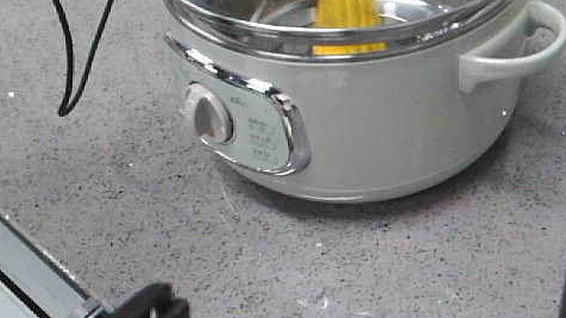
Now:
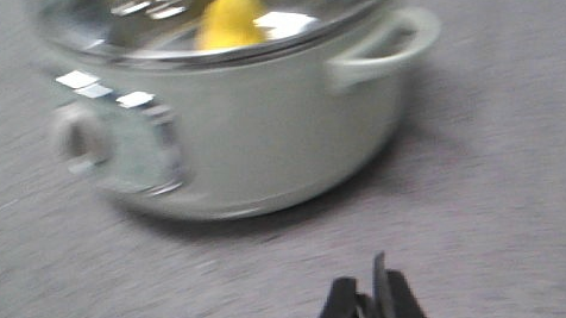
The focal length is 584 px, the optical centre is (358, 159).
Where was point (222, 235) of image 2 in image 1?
[334, 216]
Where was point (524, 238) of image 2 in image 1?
out of view
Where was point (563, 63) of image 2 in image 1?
out of view
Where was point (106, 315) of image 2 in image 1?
[227, 285]
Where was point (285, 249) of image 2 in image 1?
[396, 237]
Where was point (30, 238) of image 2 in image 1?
[154, 203]
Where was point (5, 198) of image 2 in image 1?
[128, 160]
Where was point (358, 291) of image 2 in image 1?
on the gripper
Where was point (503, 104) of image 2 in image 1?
out of view
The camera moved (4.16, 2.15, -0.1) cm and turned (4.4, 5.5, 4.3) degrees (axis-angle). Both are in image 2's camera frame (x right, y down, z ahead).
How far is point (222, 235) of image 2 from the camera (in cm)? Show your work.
Same point in image 1: (334, 216)
Lens distortion: small
Corrected for the turn = (334, 216) rotated by (-4.4, -5.5, -4.3) degrees = (283, 266)
Shift in x = 283 - 222 = 61 px
Pixels from centre = 283 - 358 = -75 px
Depth = (focal length * move right - pixels from centre * move ahead) / shift = (584 * 4.16 - (-75) * (-0.1)) / 61 = (2429.44 - 7.5) / 61 = 2421.94 / 61 = 39.7 cm
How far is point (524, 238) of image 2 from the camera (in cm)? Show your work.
Same point in image 1: out of view, so can't triangulate
Depth: about 39.2 cm
